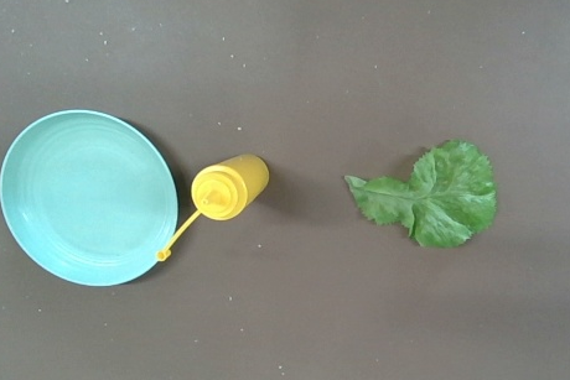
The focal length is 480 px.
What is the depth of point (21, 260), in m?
0.57
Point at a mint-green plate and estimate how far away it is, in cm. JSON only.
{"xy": [87, 191], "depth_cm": 54.5}
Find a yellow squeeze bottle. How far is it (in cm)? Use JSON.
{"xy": [224, 187], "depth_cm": 39.4}
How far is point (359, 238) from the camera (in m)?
0.56
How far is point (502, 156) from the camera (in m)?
0.53
